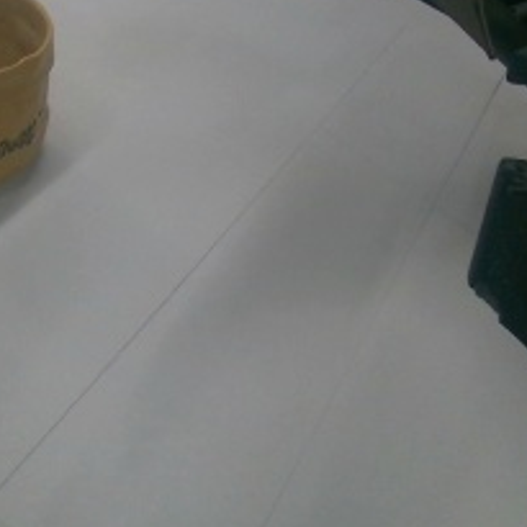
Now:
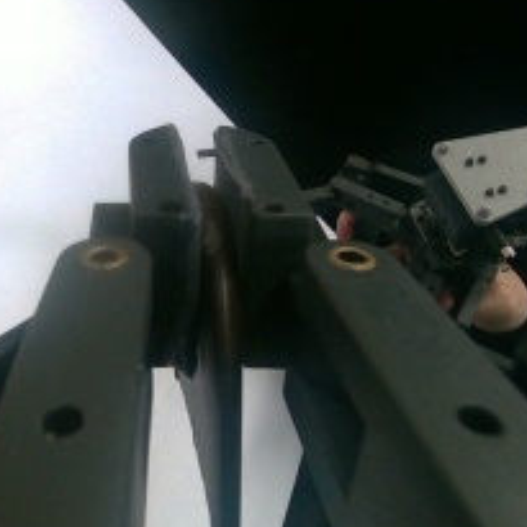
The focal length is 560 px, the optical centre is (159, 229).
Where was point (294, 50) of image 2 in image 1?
out of view
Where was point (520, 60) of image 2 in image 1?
out of view
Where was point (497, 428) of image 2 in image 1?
on the gripper
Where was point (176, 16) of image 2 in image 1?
out of view
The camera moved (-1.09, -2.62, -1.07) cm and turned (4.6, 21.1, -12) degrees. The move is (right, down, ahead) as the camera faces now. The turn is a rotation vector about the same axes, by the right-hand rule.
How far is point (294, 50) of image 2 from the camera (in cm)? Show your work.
In image 1: out of view, so can't triangulate
Depth ≈ 116.2 cm
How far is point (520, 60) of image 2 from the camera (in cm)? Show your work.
In image 1: out of view, so can't triangulate
Depth ≈ 107.5 cm
